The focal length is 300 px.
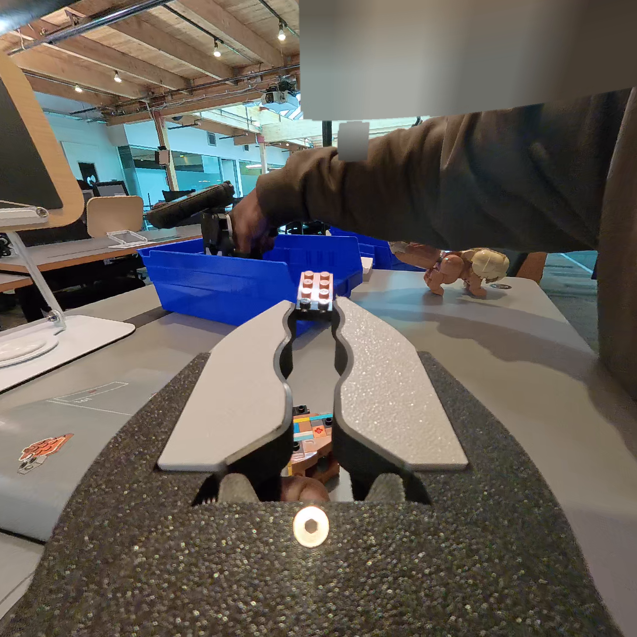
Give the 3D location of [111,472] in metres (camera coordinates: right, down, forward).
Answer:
(-0.043, 0.032, 0.061)

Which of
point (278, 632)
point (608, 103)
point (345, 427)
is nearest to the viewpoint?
point (278, 632)

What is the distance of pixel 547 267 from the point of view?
374.6cm

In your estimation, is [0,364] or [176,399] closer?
[176,399]

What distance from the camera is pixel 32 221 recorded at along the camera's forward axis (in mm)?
387

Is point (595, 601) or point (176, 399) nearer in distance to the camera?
point (595, 601)

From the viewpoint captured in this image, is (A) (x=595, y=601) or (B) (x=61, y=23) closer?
(A) (x=595, y=601)

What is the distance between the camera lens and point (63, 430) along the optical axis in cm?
19.0

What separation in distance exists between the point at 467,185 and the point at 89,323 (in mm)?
547

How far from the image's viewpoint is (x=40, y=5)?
8.345ft

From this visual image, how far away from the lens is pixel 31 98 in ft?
1.350

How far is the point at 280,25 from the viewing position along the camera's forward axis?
14.558ft

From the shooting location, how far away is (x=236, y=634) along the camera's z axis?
0.038m

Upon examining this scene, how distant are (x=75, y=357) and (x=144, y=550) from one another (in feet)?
1.315

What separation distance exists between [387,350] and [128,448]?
0.074 meters

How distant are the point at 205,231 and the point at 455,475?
1.636 ft

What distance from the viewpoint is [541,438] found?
0.223m

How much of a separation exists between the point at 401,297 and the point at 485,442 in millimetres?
478

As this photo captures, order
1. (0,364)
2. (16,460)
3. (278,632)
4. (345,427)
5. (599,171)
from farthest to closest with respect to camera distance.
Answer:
(0,364)
(599,171)
(16,460)
(345,427)
(278,632)

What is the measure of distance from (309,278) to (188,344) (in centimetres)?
29.0

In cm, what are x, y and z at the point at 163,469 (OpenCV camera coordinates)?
(-3.3, 3.2, 6.2)

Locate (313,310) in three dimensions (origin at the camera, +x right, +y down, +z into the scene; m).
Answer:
(-0.002, -0.003, 0.132)

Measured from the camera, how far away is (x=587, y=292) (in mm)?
2825
